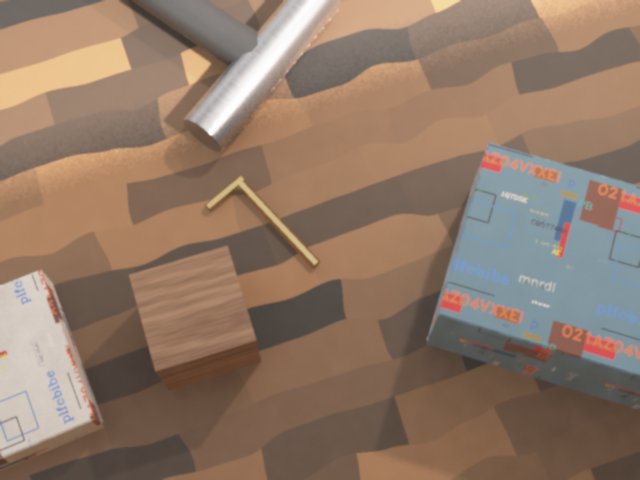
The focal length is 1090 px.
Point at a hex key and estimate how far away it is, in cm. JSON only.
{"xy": [266, 214], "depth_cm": 59.2}
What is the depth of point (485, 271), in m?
0.521
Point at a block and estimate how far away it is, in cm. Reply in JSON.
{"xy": [195, 318], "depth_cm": 52.7}
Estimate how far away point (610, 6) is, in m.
0.637
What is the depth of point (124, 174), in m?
0.604
